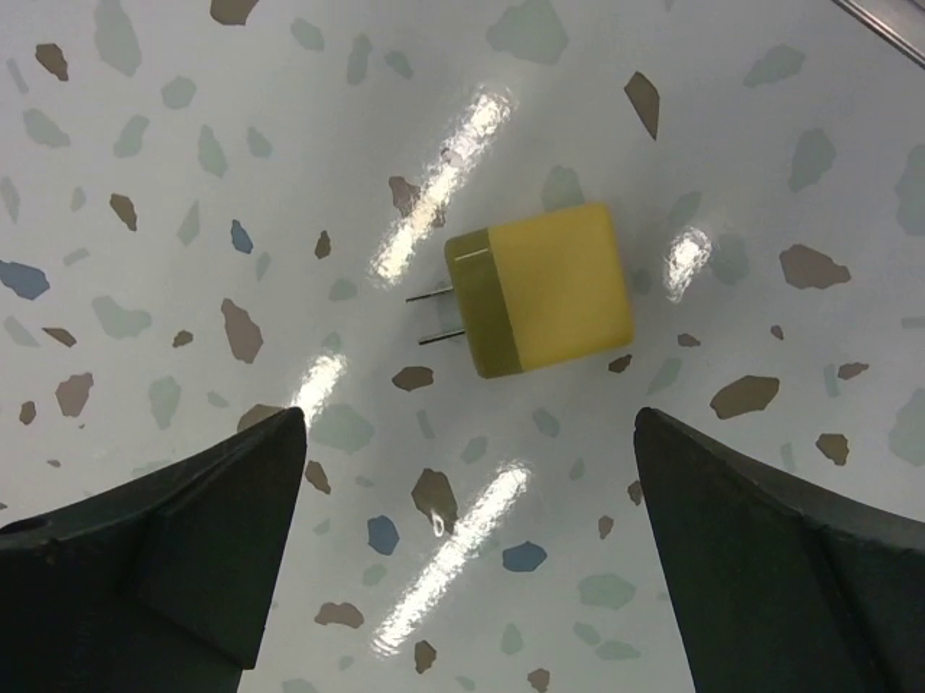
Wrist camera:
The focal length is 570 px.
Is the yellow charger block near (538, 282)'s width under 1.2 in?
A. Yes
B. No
B.
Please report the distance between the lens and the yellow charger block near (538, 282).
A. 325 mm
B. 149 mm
B.
